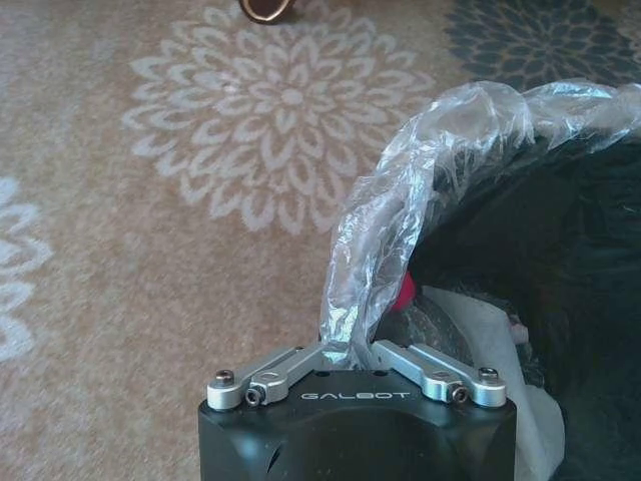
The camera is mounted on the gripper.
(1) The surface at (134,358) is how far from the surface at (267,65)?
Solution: Around 44.7 centimetres
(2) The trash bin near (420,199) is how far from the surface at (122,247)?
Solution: Around 39.3 centimetres
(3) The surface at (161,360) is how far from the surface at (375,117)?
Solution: Around 42.8 centimetres
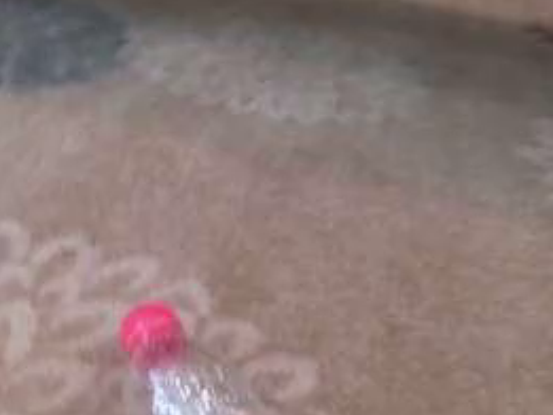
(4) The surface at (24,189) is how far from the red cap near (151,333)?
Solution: Around 23.7 centimetres
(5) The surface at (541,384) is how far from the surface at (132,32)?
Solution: Around 64.3 centimetres
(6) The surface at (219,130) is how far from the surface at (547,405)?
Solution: Around 38.7 centimetres
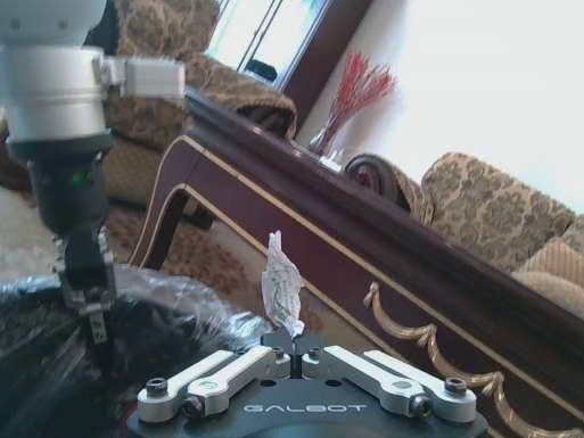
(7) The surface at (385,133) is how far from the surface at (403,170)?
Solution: Around 31.0 centimetres
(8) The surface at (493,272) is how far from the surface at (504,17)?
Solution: Around 280.2 centimetres
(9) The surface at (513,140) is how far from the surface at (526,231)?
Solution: Around 68.2 centimetres
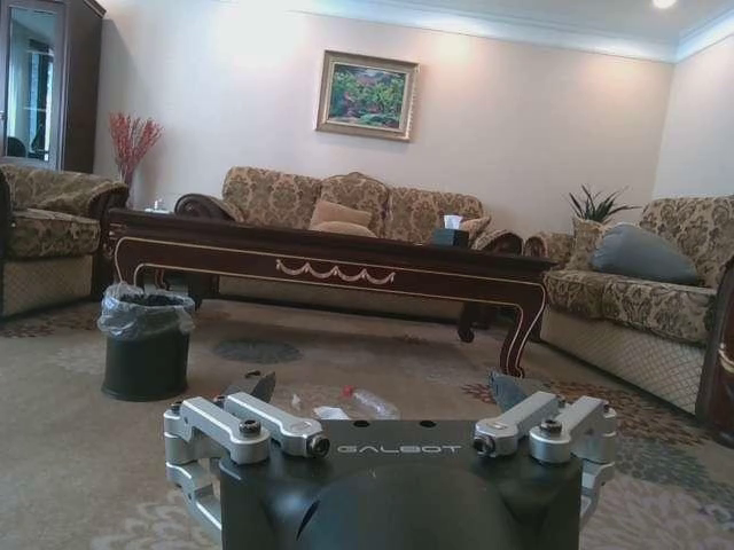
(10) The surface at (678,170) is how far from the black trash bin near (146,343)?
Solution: Around 418.3 centimetres
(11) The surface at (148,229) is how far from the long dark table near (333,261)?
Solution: Around 70.1 centimetres
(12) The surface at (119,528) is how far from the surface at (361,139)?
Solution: Around 347.9 centimetres
